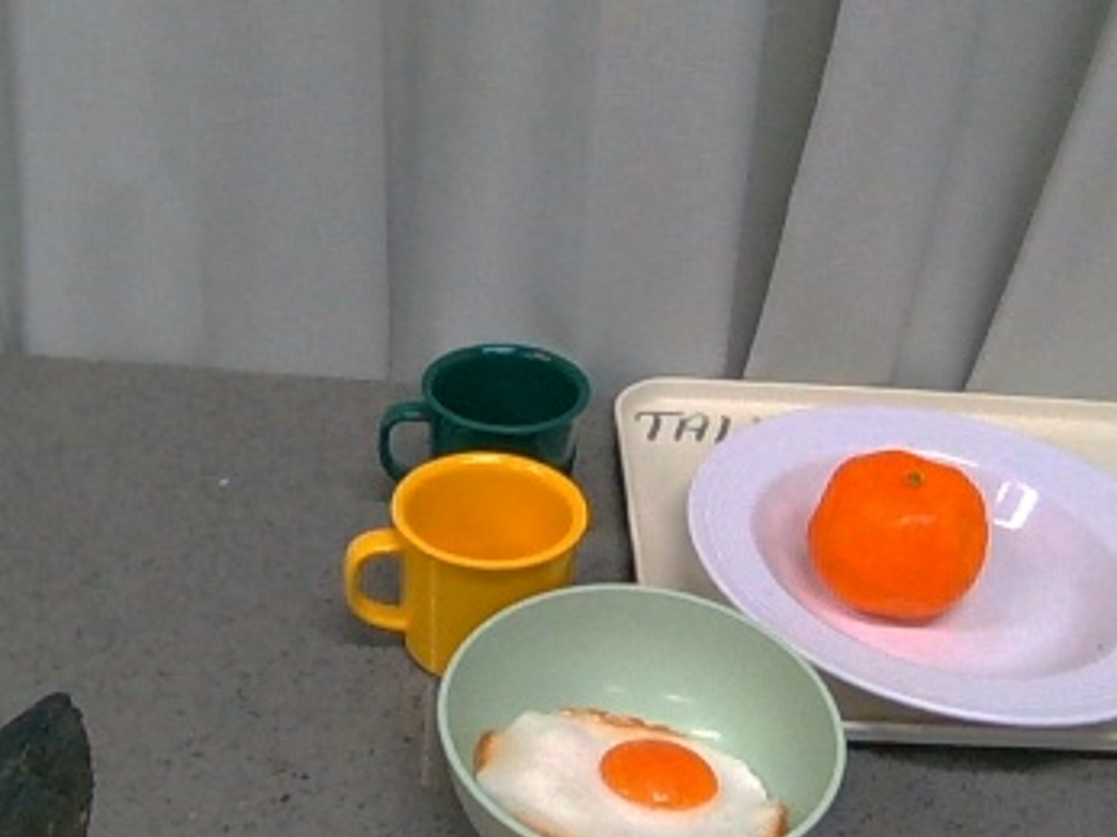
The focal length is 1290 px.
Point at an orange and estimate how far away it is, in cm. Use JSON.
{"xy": [896, 529], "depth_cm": 52.8}
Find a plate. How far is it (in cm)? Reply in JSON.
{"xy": [1083, 626], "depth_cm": 56.1}
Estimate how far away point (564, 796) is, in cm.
43.4
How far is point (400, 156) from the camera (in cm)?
66.4
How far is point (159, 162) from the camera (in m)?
0.661
